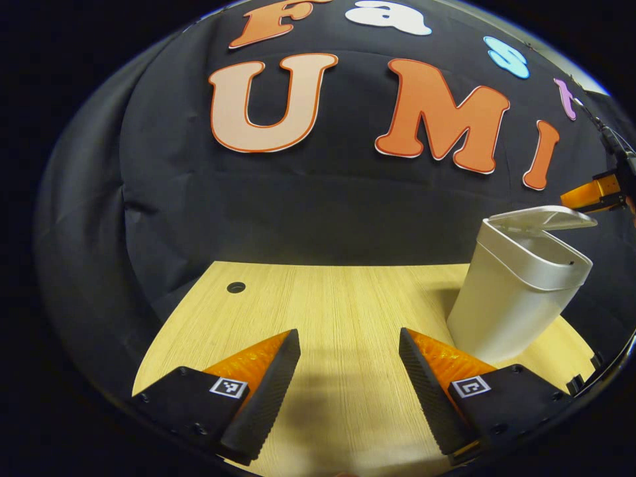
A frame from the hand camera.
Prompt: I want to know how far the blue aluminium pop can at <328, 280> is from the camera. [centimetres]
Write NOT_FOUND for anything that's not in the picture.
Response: NOT_FOUND

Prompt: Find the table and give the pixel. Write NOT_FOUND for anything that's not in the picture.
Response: <348, 298>

